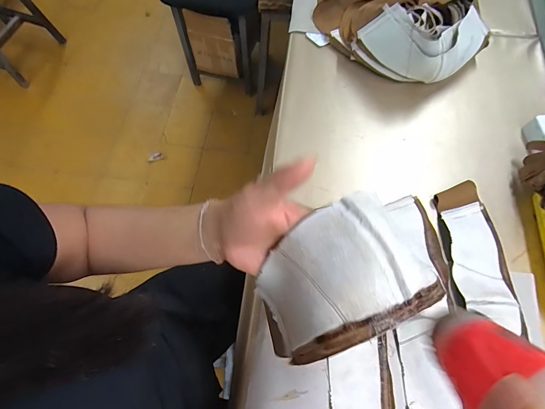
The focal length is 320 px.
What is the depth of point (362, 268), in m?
0.19
